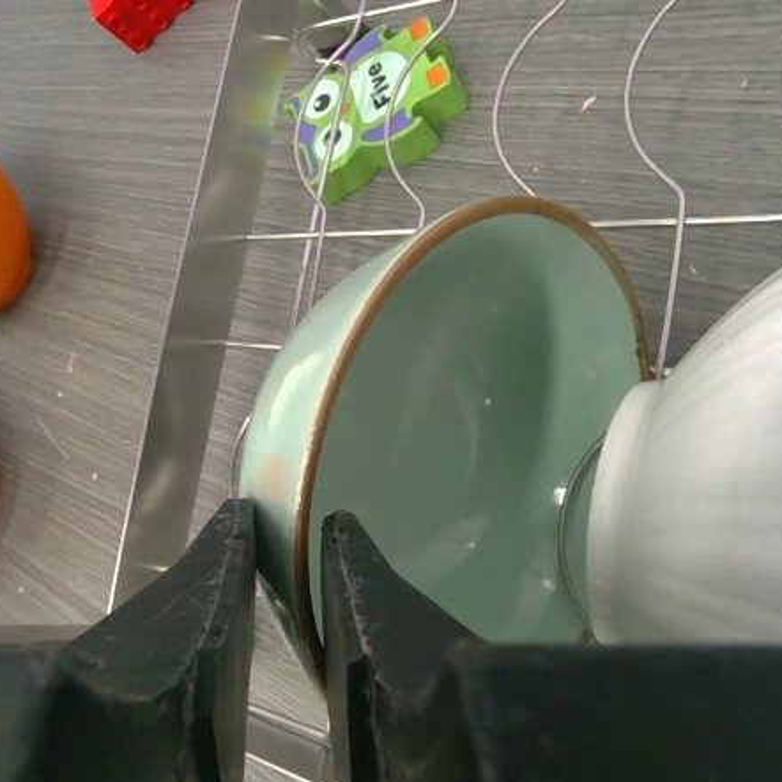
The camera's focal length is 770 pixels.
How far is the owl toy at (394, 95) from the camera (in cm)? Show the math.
Real size ~ 6.9 cm
Edge pixels: (297, 145), (450, 67)
Size in the image = sqrt((450 - 297)**2 + (145 - 67)**2) = 172 px
Depth = focal length * real size / size in the image = 770 * 6.9 / 172 = 30.9 cm
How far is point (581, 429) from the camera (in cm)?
18.6
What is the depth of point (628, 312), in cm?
16.9
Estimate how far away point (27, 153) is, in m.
0.46
